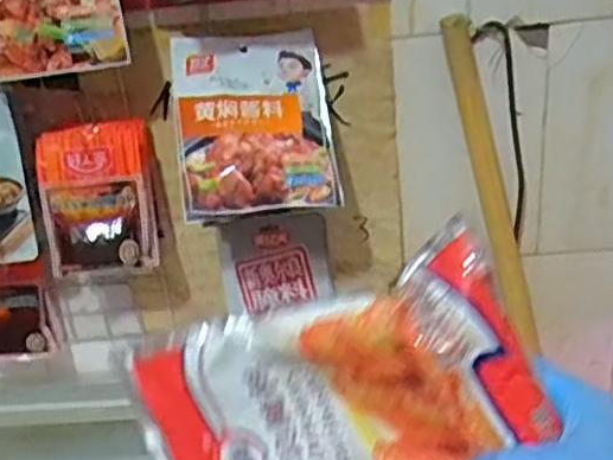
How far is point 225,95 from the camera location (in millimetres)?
823

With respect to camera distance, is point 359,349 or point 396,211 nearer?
point 359,349

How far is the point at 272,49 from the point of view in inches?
33.60

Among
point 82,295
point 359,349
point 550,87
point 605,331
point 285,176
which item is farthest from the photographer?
point 605,331

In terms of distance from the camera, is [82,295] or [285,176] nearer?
[285,176]

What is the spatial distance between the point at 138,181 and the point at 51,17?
0.206 metres

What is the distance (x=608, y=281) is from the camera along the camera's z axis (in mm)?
1050

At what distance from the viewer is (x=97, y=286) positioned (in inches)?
40.60

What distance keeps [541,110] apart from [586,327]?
1.274 feet

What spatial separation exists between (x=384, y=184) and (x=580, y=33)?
0.276m

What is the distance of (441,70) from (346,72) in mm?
107

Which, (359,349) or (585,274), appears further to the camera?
(585,274)

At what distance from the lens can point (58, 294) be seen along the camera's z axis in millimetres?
1007

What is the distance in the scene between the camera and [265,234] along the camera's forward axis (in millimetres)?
978

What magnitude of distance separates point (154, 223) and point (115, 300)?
0.172 meters

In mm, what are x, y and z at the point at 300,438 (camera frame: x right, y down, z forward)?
(-4, 130, 484)

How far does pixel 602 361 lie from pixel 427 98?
54.1 centimetres

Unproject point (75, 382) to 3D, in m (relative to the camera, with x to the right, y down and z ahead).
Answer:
(-0.324, 0.214, 1.068)

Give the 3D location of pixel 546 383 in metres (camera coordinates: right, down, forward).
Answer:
(0.131, 0.084, 0.431)

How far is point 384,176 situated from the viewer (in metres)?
0.949

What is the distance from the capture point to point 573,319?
1131 millimetres

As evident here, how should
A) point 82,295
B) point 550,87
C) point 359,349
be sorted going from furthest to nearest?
point 82,295
point 550,87
point 359,349

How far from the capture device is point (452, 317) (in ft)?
1.395
